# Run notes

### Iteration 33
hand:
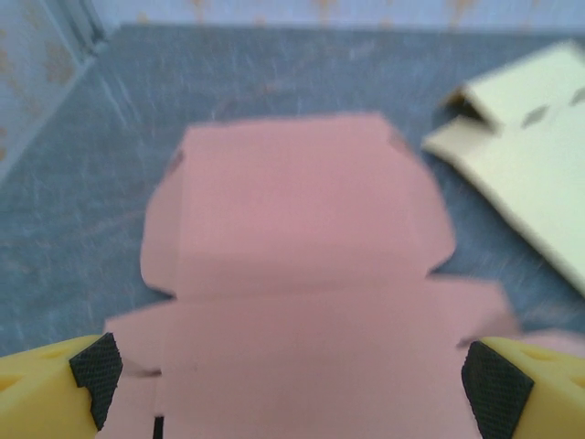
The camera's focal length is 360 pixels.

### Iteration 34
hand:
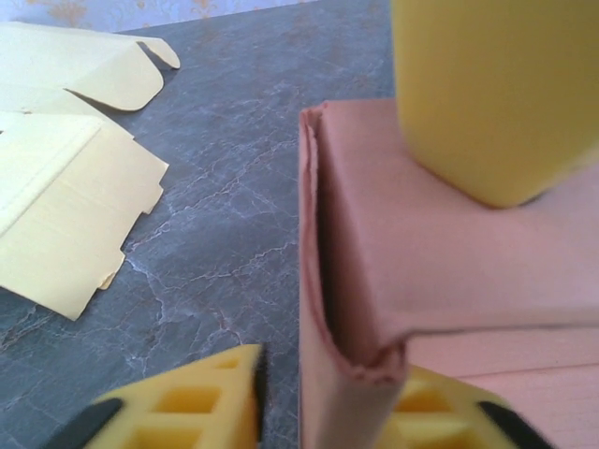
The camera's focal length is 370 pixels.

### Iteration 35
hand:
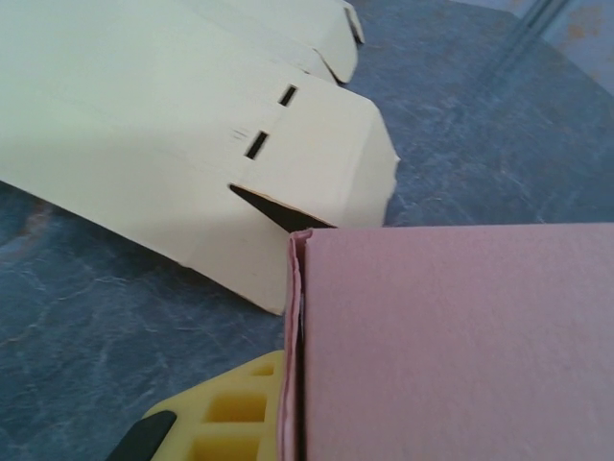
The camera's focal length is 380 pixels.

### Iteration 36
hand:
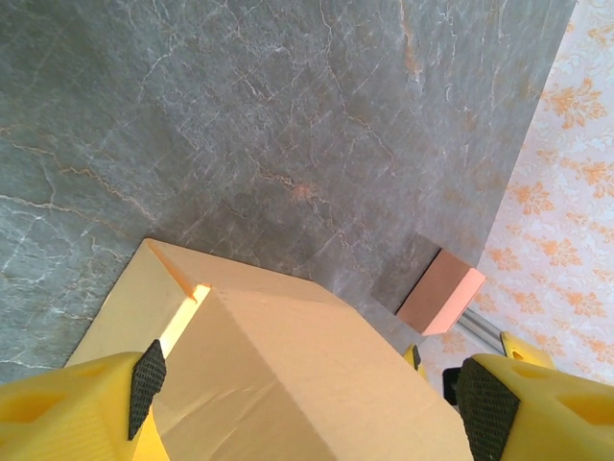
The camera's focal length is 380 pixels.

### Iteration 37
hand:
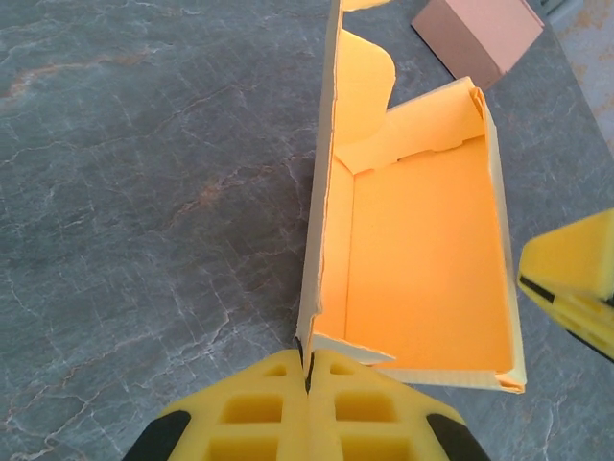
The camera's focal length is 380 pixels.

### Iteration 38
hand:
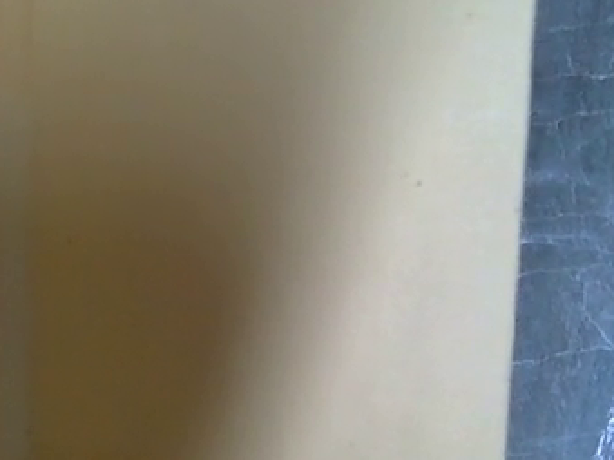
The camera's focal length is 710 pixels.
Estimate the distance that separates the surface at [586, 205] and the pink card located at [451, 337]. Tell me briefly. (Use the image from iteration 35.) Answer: Around 32.7 cm, point to point.
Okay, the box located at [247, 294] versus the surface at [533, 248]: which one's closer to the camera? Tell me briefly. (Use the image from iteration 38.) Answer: Looks like the box located at [247, 294].
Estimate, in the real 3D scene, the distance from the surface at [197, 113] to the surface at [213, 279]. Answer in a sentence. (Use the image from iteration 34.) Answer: They're about 15.1 cm apart.
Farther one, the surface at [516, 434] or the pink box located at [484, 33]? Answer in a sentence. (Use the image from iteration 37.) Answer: The pink box located at [484, 33] is further away.
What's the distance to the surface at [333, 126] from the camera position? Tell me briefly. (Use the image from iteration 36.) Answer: 20.5 cm.
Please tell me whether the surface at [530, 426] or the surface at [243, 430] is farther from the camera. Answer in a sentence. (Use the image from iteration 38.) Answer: My answer is the surface at [530, 426].
